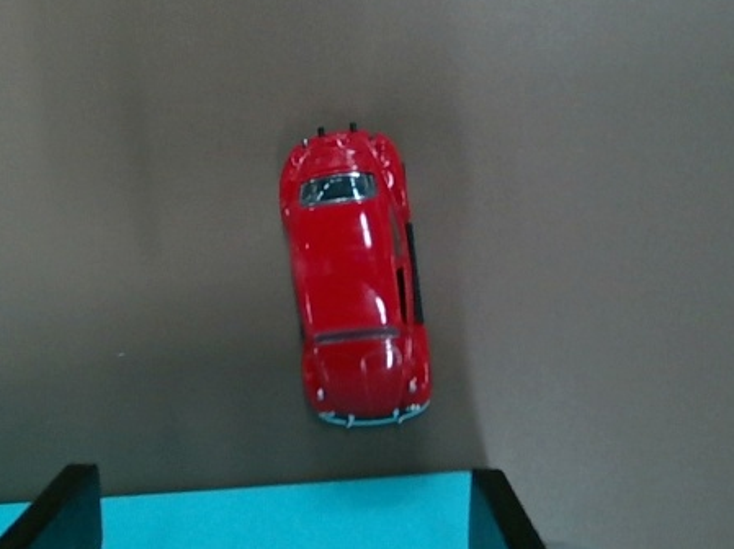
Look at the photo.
Which way is the glossy red toy located at (345, 193) from the hand, and how far along each of the hand's axes?
Move 1.5 cm to the right, 7.4 cm up and 3.3 cm forward.
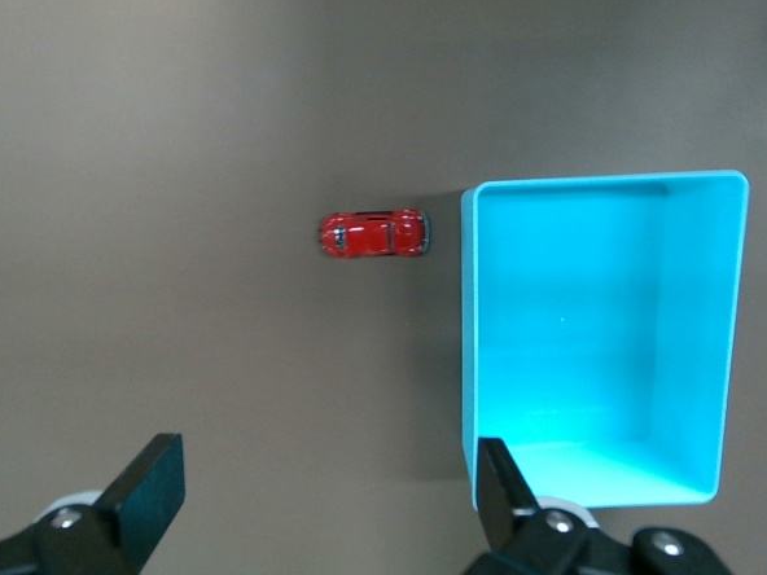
Which way is the blue box located at (601, 280) from the hand, and how far along each of the hand's axes?
Move 25.9 cm to the right, 0.3 cm up and 35.7 cm forward.
